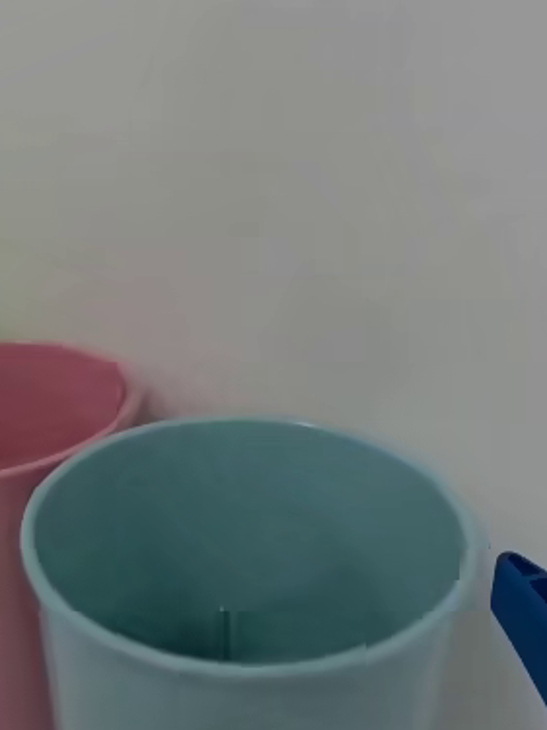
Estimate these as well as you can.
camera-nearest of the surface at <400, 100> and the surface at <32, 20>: The surface at <400, 100>.
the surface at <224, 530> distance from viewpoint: 0.37 m.
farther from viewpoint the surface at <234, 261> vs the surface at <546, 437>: The surface at <234, 261>.
